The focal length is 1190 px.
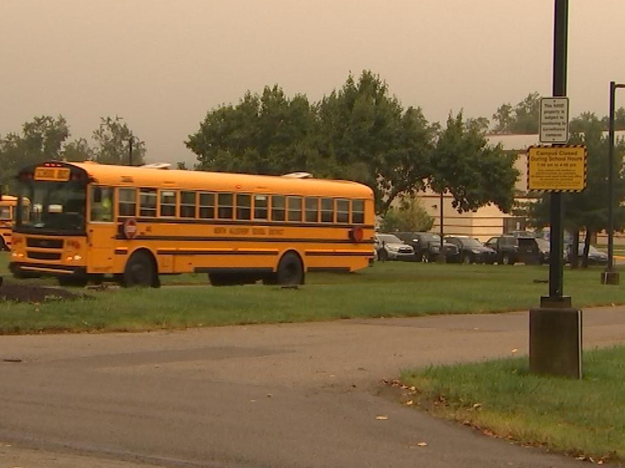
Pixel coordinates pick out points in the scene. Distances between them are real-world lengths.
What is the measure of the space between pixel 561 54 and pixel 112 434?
6.65 m

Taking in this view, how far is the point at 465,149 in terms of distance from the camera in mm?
48239

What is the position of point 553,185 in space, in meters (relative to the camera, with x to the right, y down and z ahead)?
(2.60, -0.53, 13.06)

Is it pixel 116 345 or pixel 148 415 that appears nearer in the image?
pixel 148 415

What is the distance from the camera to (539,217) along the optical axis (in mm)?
55017

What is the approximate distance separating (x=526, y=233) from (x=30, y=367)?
53755mm

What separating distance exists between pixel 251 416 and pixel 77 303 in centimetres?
948

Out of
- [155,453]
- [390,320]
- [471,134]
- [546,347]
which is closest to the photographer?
[155,453]

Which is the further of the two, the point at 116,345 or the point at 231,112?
the point at 231,112

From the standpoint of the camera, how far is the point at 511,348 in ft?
56.2

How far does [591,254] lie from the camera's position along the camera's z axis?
6202 cm

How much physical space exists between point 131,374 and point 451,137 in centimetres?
3697

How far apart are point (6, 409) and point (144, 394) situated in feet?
5.12

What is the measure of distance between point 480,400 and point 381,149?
122 ft

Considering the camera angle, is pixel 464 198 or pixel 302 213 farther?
pixel 464 198

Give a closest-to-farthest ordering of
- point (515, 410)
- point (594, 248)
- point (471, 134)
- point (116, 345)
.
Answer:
point (515, 410) → point (116, 345) → point (471, 134) → point (594, 248)

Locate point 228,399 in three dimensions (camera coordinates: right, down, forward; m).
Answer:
(-0.80, 1.58, 11.38)

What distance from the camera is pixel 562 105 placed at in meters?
13.0

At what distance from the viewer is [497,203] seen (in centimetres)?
4978

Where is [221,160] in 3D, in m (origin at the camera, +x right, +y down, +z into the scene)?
(-4.03, -3.24, 52.64)

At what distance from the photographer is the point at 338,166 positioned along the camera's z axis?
155ft

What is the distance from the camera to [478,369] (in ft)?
44.2

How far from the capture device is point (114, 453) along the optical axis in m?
8.79
